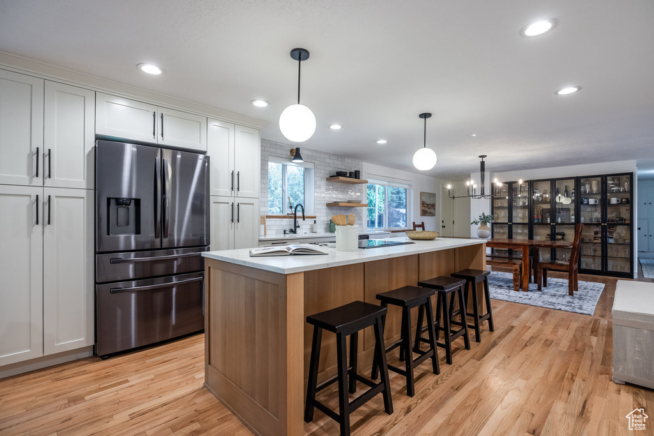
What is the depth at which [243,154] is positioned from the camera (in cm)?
358

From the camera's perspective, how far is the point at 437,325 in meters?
2.79

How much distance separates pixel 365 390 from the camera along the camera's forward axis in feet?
6.75

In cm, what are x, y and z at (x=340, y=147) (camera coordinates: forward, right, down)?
(511, 22, -116)

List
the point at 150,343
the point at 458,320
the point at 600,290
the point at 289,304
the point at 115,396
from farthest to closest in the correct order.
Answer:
1. the point at 600,290
2. the point at 458,320
3. the point at 150,343
4. the point at 115,396
5. the point at 289,304

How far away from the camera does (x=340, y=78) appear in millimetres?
2592

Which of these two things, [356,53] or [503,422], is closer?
[503,422]

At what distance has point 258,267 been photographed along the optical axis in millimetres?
1557

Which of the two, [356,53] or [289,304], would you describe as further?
[356,53]

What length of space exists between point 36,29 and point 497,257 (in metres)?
6.03

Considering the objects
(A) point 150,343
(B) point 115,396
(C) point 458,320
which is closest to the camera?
(B) point 115,396

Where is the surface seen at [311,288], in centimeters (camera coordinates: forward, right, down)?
(196, -10, 45)

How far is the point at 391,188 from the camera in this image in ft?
24.5

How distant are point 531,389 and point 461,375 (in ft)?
1.39

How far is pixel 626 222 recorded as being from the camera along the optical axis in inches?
239

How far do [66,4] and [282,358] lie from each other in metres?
2.23

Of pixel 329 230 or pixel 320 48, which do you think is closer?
pixel 320 48

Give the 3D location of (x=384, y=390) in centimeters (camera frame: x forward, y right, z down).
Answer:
(174, 33, 98)

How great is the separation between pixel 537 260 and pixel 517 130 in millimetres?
2343

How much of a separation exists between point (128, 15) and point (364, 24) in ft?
4.53

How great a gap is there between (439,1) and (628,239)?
708cm

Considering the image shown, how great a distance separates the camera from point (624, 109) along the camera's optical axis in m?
3.26

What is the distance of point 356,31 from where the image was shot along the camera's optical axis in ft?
6.37
